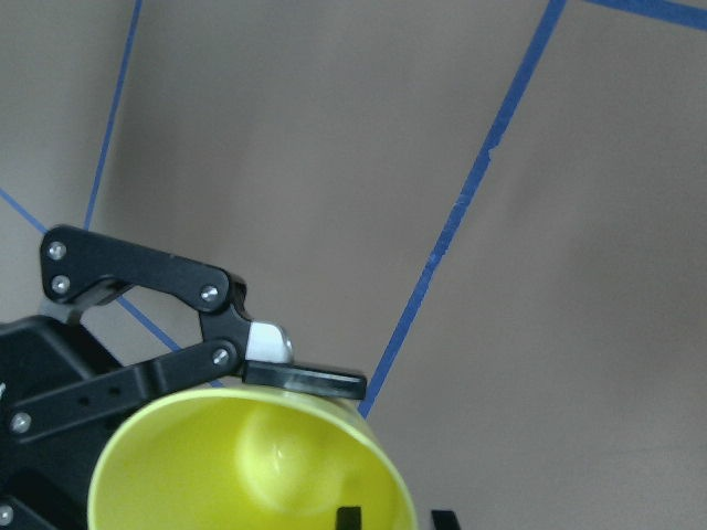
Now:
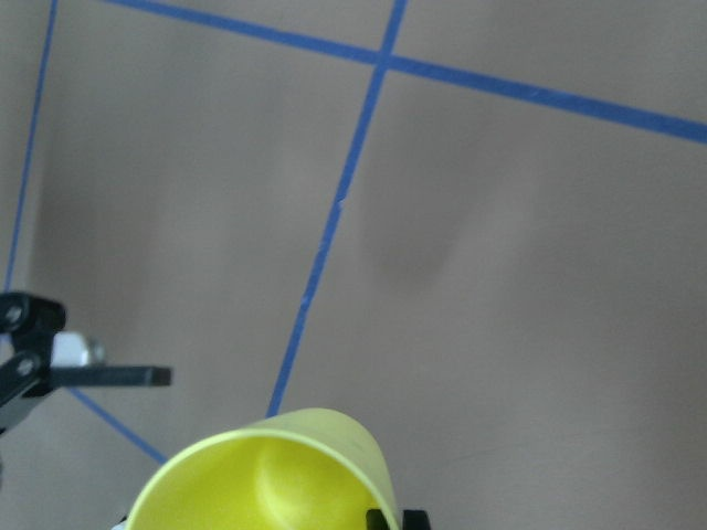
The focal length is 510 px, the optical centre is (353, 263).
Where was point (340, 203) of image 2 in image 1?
[490, 152]
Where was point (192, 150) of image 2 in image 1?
[312, 83]
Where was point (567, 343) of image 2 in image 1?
out of view
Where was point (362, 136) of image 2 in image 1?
[528, 74]
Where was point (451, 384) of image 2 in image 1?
[607, 368]
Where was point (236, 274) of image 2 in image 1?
[352, 224]
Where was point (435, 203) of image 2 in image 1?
[615, 158]
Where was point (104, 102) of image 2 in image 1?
[212, 25]
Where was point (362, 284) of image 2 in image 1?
[507, 246]
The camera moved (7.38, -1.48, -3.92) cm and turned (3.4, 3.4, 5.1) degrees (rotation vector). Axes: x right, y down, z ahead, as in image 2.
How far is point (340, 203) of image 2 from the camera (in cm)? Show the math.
Same point in image 1: (490, 152)
Lens distortion: small
With the camera's turn undone = (490, 152) rotated by (-3.4, -3.4, -5.1) degrees = (448, 174)
Shift in x = 448 − 340 = 108 px
Pixels from centre = 448 − 353 = 95 px
Depth = (focal length × move right − pixels from centre × move ahead) ÷ shift = (510 × 7.38 − 95 × (-3.92)) ÷ 108 = (3763.8 − (-372.4)) ÷ 108 = 4136.2 ÷ 108 = 38.3 cm
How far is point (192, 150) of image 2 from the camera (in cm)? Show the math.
Same point in image 1: (312, 83)
Lens distortion: small
With the camera's turn undone = (312, 83) rotated by (-3.4, -3.4, -5.1) degrees = (268, 121)
Shift in x = 268 − 192 = 76 px
Pixels from centre = 268 − 353 = -85 px
Depth = (focal length × move right − pixels from centre × move ahead) ÷ shift = (510 × 7.38 − (-85) × (-3.92)) ÷ 76 = (3763.8 − 333.2) ÷ 76 = 3430.6 ÷ 76 = 45.1 cm
